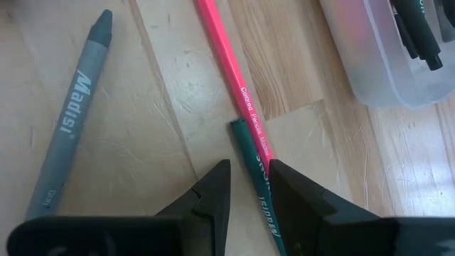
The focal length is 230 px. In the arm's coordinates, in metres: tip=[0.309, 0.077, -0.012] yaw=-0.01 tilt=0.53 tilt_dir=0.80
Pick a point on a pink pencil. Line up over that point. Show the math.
Pink pencil: at (227, 64)
Spot straight below the gripper: (245, 168)
Offset right in the picture ≈ -0.009 m
Offset up in the picture ≈ 0.050 m
Picture right, in the arm's axes = (cos(yaw), sin(yaw)) = (cos(-0.01), sin(-0.01)) = (1.000, -0.010)
Picture up, in the arm's axes = (-sin(yaw), cos(yaw)) = (0.010, 1.000)
Move = offset right · picture right + offset up · picture up = -0.009 · (1.000, -0.010) + 0.050 · (0.010, 1.000) = (-0.008, 0.050) m
New position = tip + move = (0.309, 0.077) + (-0.008, 0.050) = (0.301, 0.127) m
Length of the move = √((-0.008)² + 0.050²) = 0.051 m
Lined up already (within 0.02 m)? 0.051 ≥ 0.02, so no
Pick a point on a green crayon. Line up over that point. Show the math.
Green crayon: at (257, 178)
Spot straight below the gripper: (245, 168)
Offset right in the picture ≈ 0.006 m
Offset up in the picture ≈ -0.005 m
Picture right, in the arm's axes = (cos(yaw), sin(yaw)) = (cos(-0.01), sin(-0.01)) = (1.000, -0.010)
Picture up, in the arm's axes = (-sin(yaw), cos(yaw)) = (0.010, 1.000)
Move = offset right · picture right + offset up · picture up = 0.006 · (1.000, -0.010) + (-0.005) · (0.010, 1.000) = (0.006, -0.005) m
New position = tip + move = (0.309, 0.077) + (0.006, -0.005) = (0.315, 0.072) m
Length of the move = √(0.006² + (-0.005)²) = 0.008 m
Lined up already (within 0.02 m)? 0.008 < 0.02, so yes
